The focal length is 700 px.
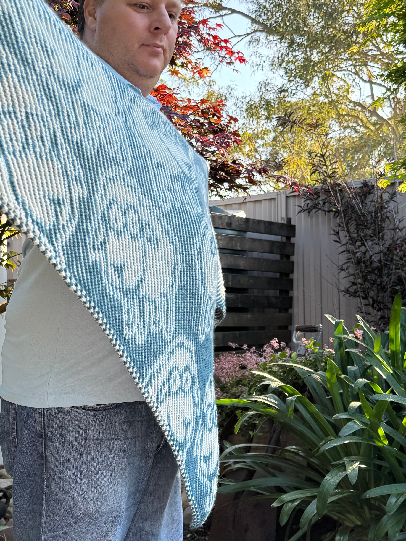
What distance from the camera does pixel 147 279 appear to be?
1.18 metres

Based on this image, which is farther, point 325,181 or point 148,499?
point 325,181

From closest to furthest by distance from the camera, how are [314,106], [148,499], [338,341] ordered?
1. [148,499]
2. [338,341]
3. [314,106]

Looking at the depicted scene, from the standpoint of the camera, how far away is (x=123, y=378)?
1272 millimetres

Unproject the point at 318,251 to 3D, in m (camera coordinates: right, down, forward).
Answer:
(1.19, -0.20, 7.55)

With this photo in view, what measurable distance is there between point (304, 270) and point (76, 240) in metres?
6.71

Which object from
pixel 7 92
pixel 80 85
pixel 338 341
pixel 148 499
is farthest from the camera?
pixel 338 341

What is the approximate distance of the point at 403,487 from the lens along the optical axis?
2081 millimetres

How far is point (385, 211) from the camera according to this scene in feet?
22.9

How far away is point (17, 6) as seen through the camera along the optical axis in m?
0.96

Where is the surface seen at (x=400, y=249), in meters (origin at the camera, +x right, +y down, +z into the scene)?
(1.81, -0.19, 6.73)

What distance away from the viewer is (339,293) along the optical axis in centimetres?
733

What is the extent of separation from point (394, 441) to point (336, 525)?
0.46 meters

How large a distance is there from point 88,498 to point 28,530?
143 millimetres

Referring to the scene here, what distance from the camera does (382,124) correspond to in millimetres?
14688

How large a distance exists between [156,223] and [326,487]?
1.25m

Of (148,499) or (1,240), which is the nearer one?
(148,499)

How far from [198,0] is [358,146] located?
10.0m

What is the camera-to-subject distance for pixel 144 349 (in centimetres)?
116

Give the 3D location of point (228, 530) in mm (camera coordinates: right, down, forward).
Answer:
(95, 985, 2676)

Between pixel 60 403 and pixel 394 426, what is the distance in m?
1.45

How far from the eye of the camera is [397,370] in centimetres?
261
